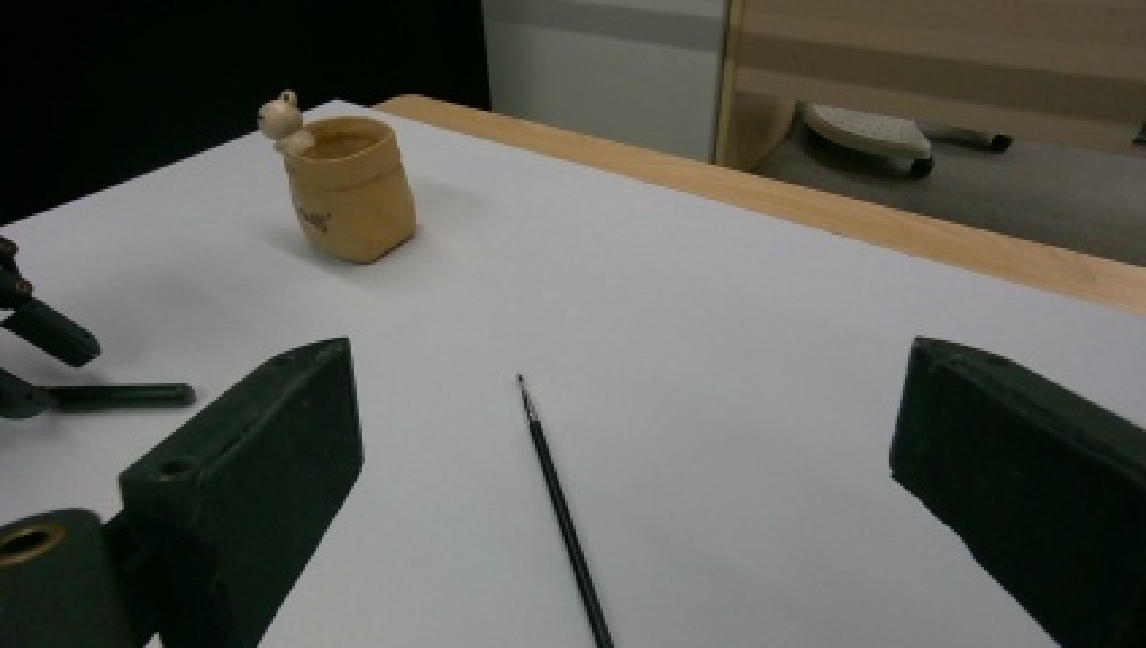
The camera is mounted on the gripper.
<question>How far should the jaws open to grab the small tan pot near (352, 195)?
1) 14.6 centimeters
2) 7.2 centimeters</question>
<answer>2</answer>
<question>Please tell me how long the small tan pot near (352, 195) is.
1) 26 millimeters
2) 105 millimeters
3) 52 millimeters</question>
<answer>2</answer>
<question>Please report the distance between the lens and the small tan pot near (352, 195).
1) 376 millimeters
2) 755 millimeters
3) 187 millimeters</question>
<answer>1</answer>
